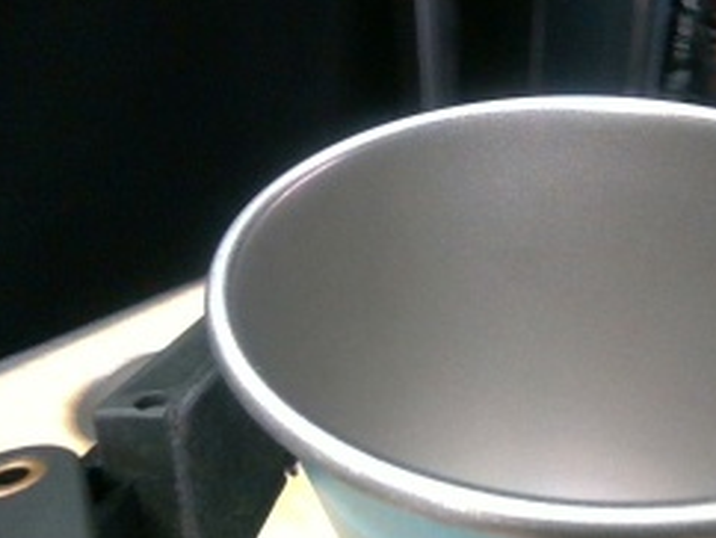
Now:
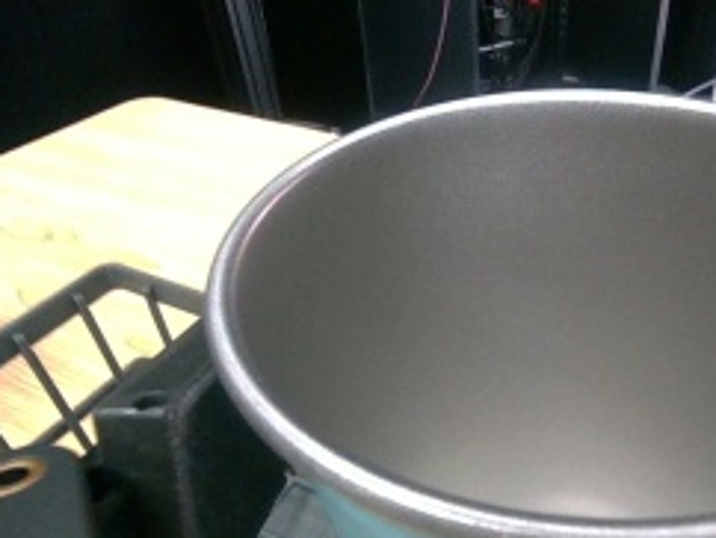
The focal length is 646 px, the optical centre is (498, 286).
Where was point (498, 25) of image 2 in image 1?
hidden
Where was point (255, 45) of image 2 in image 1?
hidden
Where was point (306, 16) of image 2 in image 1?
hidden
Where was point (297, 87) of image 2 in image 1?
hidden
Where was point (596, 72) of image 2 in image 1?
out of view
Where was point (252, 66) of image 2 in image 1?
hidden
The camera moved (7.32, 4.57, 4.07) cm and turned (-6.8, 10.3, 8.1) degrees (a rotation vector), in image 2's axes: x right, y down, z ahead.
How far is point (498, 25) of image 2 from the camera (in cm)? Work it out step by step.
Same point in image 1: hidden, so can't triangulate
Depth by eye ≈ 195.1 cm
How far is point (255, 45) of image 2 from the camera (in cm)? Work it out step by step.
Same point in image 1: hidden, so can't triangulate
Depth by eye ≈ 143.0 cm
